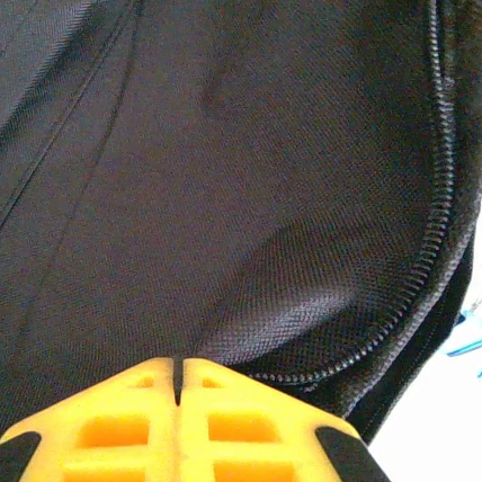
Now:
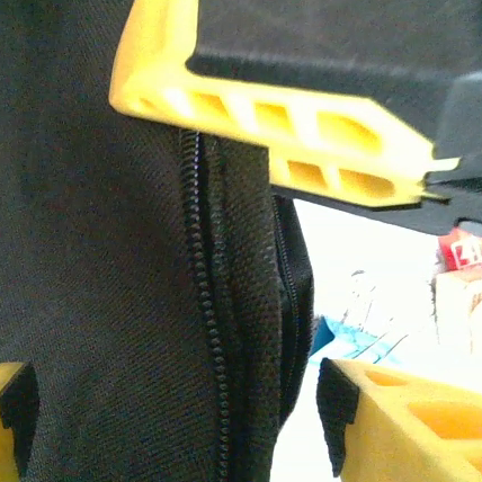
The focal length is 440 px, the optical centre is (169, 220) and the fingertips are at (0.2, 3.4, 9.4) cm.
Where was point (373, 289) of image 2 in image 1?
out of view
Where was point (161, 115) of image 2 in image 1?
out of view
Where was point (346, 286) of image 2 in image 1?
[479, 277]
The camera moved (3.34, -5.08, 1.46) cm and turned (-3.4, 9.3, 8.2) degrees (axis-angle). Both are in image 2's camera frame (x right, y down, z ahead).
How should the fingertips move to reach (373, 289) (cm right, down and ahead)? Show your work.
In image 1: out of view, so can't triangulate
Depth ≈ 29.1 cm
Right of the camera = (x - centre x) * depth / focal length = (373 - 169) * 29.1 / 440 = 13.5 cm
Down from the camera = (y - centre y) * depth / focal length = (289 - 220) * 29.1 / 440 = 4.6 cm
Offset = (right, down, depth) - fingertips = (13.5, 4.6, 29.1) - (0.2, 3.4, 9.4) = (13.3, 1.2, 19.7) cm
Between the fingers? no
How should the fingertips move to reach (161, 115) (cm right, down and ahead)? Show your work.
In image 1: out of view, so can't triangulate
Depth ≈ 8.8 cm
Right of the camera = (x - centre x) * depth / focal length = (161 - 169) * 8.8 / 440 = -0.2 cm
Down from the camera = (y - centre y) * depth / focal length = (115 - 220) * 8.8 / 440 = -2.1 cm
Offset = (right, down, depth) - fingertips = (-0.2, -2.1, 8.8) - (0.2, 3.4, 9.4) = (-0.4, -5.5, -0.6) cm
Between the fingers? no
